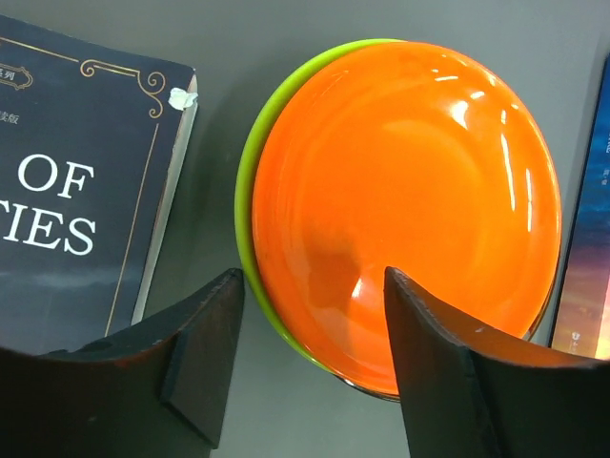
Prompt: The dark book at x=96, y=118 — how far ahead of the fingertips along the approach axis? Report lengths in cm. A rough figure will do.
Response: About 4 centimetres.

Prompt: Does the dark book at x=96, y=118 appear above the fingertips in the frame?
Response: Yes.

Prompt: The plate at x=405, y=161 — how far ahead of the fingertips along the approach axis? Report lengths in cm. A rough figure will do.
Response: About 5 centimetres.

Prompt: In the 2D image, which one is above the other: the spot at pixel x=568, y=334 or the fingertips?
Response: The fingertips appear above the spot at pixel x=568, y=334 in the 2D image.

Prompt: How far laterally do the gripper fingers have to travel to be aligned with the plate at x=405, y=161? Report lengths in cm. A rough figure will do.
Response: 4 centimetres right.

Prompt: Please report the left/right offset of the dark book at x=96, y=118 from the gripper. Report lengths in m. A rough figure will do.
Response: Approximately 0.08 metres left.

